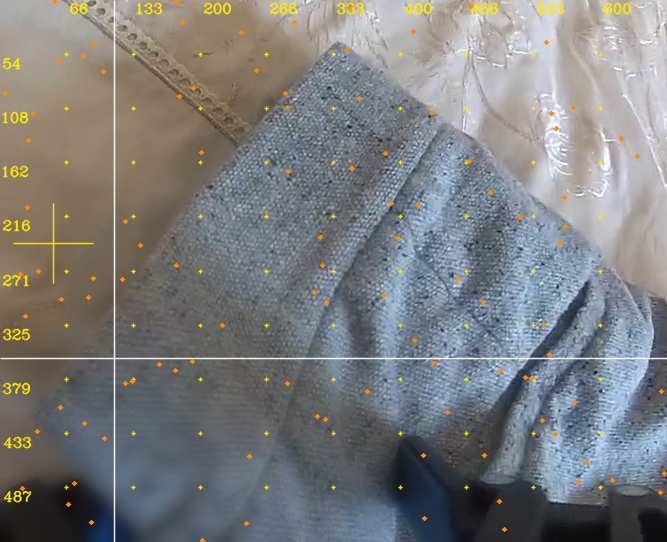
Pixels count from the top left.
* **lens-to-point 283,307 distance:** 13.4cm
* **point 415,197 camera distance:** 15.7cm
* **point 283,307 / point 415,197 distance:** 4.7cm
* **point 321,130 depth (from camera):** 15.3cm
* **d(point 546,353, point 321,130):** 8.5cm
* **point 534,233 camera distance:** 17.1cm
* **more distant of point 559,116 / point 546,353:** point 559,116
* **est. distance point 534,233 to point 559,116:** 11.0cm
